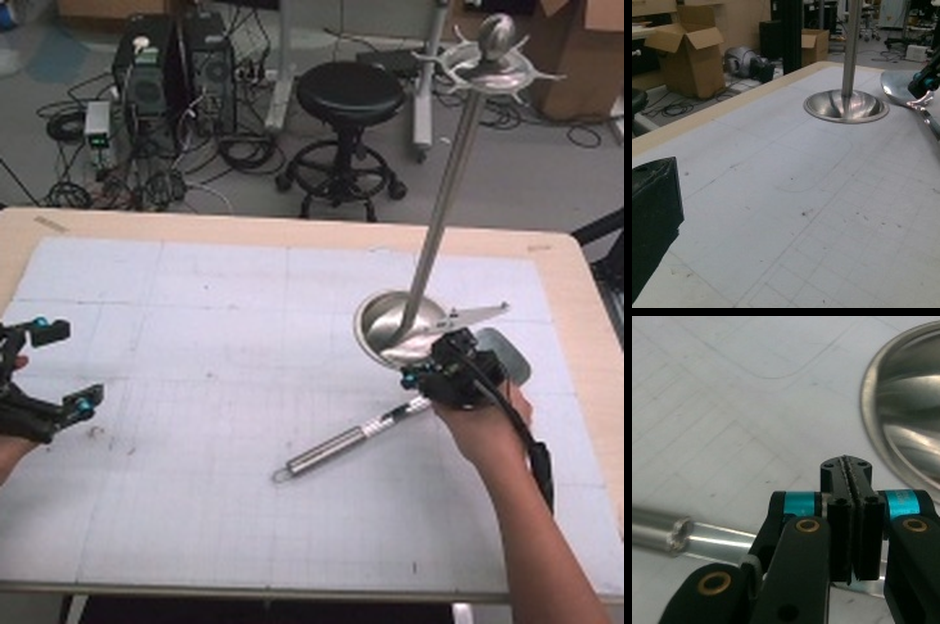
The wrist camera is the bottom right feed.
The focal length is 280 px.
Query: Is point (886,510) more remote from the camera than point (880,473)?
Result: nope
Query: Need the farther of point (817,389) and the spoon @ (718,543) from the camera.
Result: point (817,389)
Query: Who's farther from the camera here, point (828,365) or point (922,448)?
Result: point (828,365)
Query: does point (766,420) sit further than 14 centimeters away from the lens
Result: yep
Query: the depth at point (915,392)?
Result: approximately 17 centimeters
